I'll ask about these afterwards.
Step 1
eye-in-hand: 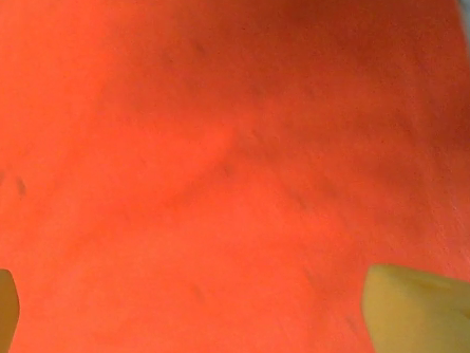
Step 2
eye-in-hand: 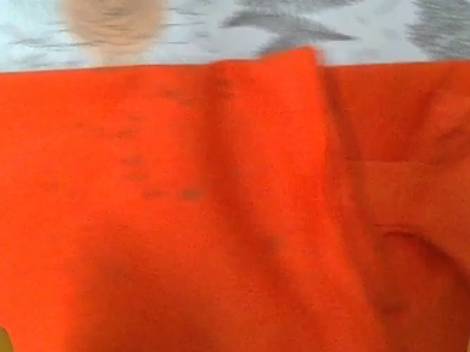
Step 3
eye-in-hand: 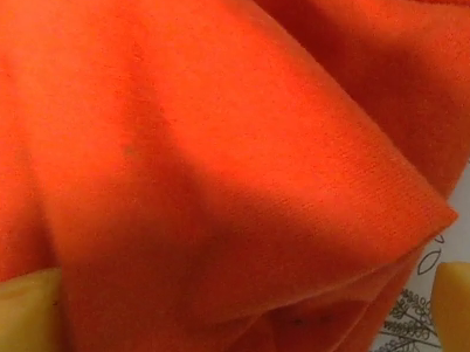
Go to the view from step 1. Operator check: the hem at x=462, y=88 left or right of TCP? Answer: Hmm, right.
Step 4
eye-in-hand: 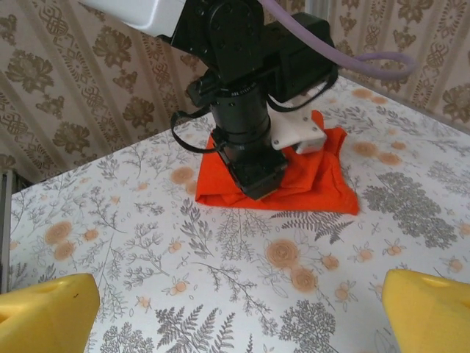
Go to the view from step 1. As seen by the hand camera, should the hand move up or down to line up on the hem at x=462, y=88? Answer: Up, as the camera sees it.
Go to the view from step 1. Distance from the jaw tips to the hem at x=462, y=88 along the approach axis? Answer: Roughly 1.9 in ahead of the tips.
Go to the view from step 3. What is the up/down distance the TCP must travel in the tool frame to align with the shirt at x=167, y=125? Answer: The shirt at x=167, y=125 is 1.4 in up.
